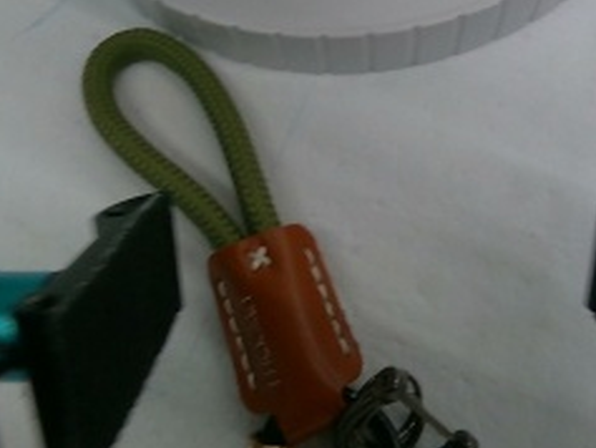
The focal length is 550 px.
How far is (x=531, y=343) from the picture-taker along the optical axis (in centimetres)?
11.2

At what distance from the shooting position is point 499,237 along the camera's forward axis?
0.118 meters

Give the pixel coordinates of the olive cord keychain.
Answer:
(280, 308)

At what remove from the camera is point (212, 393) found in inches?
4.62

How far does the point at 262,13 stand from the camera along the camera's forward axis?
0.125 meters

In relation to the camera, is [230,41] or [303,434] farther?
[230,41]

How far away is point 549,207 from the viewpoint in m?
0.118

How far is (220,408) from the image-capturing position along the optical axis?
0.116 m

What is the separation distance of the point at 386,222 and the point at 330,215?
13mm

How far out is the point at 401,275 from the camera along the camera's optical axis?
0.389ft

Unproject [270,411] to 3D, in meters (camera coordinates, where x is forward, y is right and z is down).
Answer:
(0.104, -0.005, 0.035)

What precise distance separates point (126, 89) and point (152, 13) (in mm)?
20

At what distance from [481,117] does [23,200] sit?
11.1 centimetres

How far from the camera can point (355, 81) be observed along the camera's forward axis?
0.430 ft

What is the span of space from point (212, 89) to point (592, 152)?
88 millimetres

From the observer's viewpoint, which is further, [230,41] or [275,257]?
[230,41]

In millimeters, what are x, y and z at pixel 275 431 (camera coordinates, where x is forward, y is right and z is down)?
(106, -4, 39)
